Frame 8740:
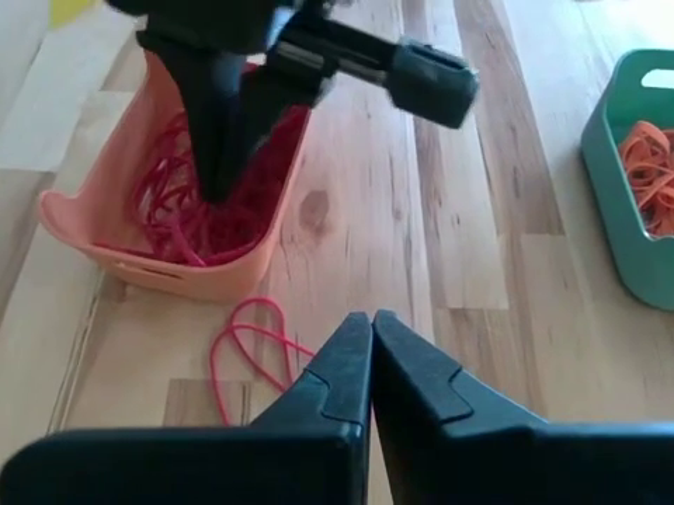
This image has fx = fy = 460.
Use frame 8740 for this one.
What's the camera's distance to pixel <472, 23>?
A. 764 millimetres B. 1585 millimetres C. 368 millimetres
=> C. 368 millimetres
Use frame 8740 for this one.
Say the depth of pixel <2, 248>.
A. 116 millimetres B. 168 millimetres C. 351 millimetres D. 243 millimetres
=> D. 243 millimetres
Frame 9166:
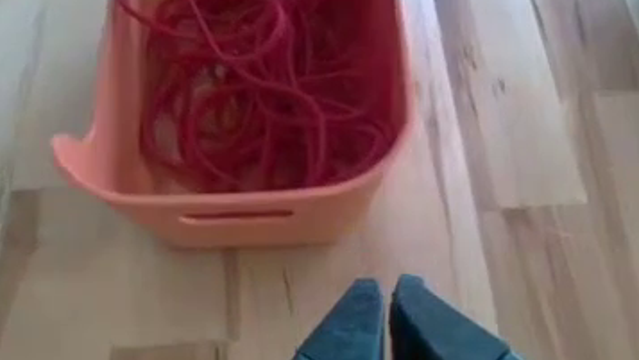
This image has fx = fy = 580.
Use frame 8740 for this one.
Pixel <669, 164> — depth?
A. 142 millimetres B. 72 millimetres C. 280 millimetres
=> C. 280 millimetres
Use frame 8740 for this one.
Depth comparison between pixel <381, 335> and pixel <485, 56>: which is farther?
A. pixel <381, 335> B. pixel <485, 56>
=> B. pixel <485, 56>
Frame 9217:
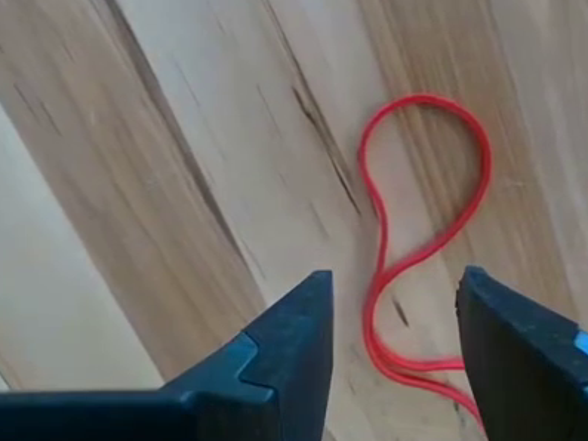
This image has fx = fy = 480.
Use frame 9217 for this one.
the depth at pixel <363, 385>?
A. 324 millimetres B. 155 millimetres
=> B. 155 millimetres
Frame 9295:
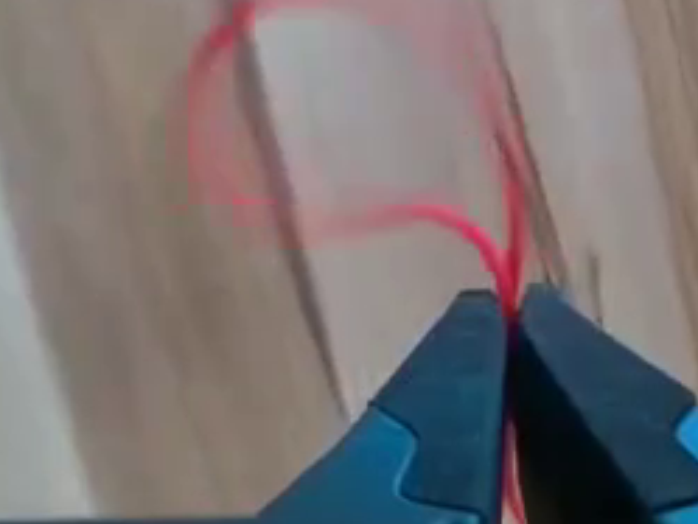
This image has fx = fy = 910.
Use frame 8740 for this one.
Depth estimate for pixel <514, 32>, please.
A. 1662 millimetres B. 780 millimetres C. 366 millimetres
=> C. 366 millimetres
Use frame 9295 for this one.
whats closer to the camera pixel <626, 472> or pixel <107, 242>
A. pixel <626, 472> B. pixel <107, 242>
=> A. pixel <626, 472>
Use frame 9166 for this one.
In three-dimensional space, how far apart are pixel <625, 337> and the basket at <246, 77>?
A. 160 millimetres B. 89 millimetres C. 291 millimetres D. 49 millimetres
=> A. 160 millimetres
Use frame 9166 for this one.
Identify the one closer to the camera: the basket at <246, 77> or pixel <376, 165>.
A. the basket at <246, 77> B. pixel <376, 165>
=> B. pixel <376, 165>
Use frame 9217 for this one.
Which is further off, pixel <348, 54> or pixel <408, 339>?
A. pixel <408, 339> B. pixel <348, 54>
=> A. pixel <408, 339>
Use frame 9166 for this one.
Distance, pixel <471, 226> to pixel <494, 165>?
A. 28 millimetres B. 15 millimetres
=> A. 28 millimetres
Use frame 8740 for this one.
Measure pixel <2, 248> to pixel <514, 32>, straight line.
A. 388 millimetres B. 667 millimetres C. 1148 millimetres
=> A. 388 millimetres
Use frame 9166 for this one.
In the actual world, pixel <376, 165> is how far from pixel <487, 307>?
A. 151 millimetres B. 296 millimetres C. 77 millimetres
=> C. 77 millimetres
